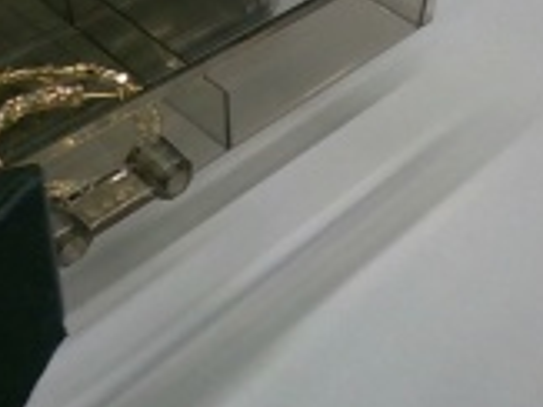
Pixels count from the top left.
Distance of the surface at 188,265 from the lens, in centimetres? About 19.6 centimetres.
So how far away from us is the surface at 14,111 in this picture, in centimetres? It's about 18.6 centimetres away.
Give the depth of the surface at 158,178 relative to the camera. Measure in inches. Roughly 5.9 inches.
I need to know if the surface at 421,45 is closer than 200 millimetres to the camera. no
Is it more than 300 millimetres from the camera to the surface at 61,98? no
